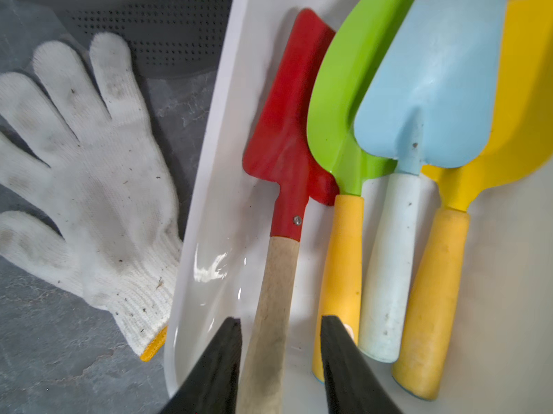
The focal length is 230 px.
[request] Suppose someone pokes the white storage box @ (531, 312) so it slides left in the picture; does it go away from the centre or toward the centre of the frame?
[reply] toward the centre
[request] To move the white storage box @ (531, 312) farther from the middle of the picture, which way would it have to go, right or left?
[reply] right
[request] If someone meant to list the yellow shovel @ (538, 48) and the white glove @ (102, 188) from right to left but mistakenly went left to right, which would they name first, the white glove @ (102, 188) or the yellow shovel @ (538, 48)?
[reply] the white glove
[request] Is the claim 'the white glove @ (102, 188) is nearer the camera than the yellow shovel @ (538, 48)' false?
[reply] yes
